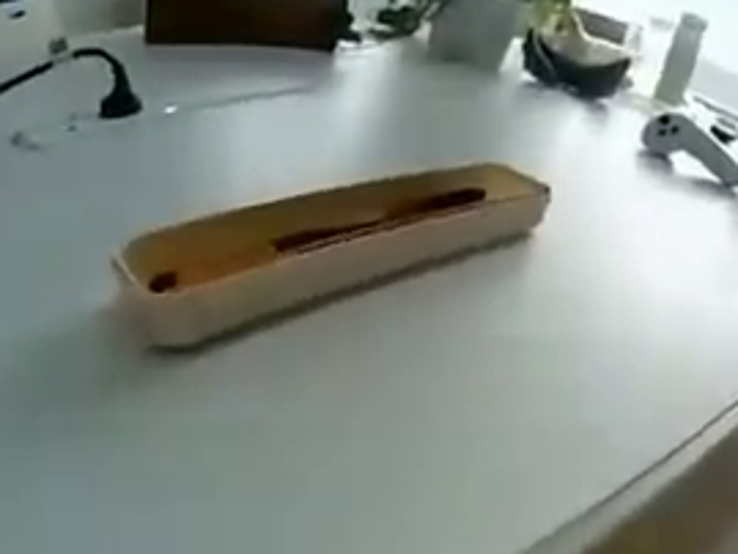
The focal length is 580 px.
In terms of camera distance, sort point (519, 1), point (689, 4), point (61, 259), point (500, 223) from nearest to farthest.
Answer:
point (61, 259)
point (500, 223)
point (519, 1)
point (689, 4)

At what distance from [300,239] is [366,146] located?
0.608 feet

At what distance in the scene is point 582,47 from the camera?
910 millimetres

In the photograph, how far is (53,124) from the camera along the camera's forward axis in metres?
0.425

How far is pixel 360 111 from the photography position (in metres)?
0.518

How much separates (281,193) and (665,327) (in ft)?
0.725

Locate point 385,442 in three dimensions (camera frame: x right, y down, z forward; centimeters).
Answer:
(0.4, 5.1, 17.5)

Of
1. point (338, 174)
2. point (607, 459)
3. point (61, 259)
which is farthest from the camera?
point (338, 174)

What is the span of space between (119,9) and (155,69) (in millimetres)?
3486

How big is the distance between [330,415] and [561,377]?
9.3 centimetres

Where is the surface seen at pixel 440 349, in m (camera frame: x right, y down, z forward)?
(0.027, 0.028, 0.220)

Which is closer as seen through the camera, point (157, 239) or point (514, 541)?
point (514, 541)

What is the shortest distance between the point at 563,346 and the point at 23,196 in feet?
1.034

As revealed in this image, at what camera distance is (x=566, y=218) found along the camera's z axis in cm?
36.3

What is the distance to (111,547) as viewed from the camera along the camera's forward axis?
13.1 cm

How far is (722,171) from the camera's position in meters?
0.566

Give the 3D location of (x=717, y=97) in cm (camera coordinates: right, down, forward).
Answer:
(138.0, -82.1, 203.3)

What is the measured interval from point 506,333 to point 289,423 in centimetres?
10.4

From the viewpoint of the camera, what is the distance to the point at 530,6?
85.9 cm

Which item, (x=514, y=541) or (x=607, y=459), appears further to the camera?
(x=607, y=459)

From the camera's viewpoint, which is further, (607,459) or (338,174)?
(338,174)

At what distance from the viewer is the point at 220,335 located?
21.2 centimetres

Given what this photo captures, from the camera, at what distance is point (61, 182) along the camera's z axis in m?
0.325
